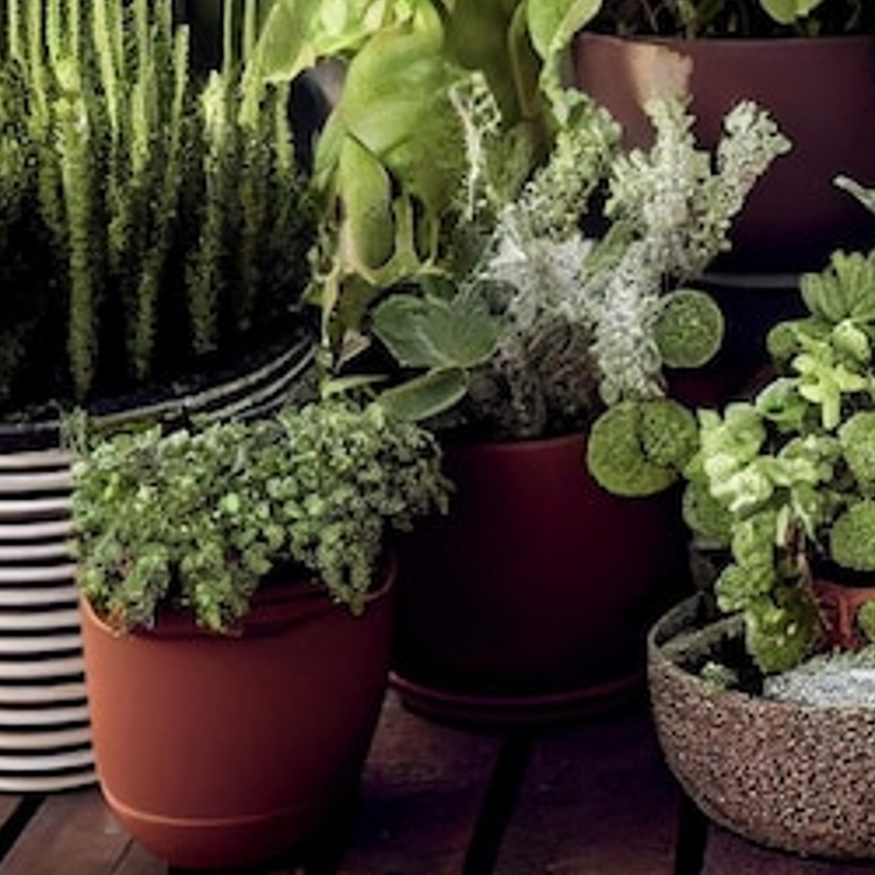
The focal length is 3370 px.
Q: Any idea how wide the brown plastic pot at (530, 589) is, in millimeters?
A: around 166 millimeters
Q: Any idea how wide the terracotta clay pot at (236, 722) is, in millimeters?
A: around 163 millimeters
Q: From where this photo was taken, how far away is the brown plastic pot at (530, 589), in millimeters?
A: around 1906 millimeters
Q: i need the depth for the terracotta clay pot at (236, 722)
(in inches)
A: around 68 inches
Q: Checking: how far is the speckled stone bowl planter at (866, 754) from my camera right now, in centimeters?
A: around 173 centimeters
